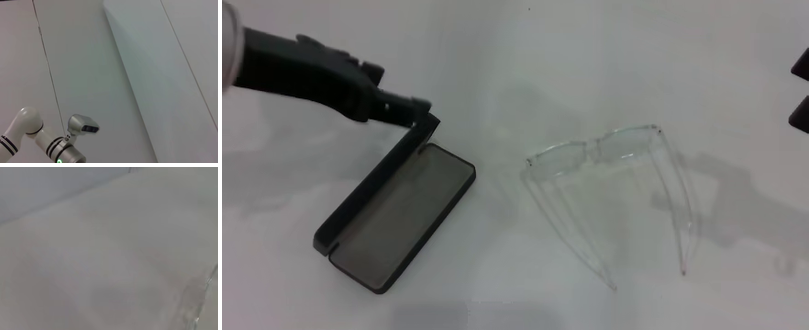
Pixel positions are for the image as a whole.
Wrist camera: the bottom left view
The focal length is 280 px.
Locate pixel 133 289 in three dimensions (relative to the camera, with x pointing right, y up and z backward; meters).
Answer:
(0.036, -0.061, -0.418)

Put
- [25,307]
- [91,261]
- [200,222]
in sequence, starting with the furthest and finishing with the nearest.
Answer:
[200,222] > [91,261] > [25,307]

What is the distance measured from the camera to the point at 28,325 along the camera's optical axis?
360 mm

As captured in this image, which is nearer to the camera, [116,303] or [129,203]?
[116,303]

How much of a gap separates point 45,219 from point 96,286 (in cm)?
16.2

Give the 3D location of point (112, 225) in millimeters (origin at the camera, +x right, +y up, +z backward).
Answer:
(7, 41, -506)

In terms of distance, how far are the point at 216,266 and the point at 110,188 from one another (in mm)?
254

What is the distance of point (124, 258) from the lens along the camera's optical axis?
457 mm

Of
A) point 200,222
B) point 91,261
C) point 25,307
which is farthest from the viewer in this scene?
point 200,222

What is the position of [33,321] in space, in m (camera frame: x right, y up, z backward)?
(-0.096, -0.094, -0.364)

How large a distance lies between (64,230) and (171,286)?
199 millimetres

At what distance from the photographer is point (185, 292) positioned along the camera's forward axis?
1.407ft

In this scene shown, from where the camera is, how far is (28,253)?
0.437m

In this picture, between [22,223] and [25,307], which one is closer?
[25,307]

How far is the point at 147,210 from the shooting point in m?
0.548

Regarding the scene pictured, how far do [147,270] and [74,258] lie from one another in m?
0.115

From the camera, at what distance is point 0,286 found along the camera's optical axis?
39.2 centimetres

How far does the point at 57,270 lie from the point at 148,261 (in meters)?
0.146

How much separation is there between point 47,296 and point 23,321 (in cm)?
4.5

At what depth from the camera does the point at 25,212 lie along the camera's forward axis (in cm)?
48.6

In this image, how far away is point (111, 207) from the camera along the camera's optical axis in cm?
53.8

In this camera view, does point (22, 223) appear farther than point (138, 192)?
No

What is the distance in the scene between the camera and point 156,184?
2.002 feet
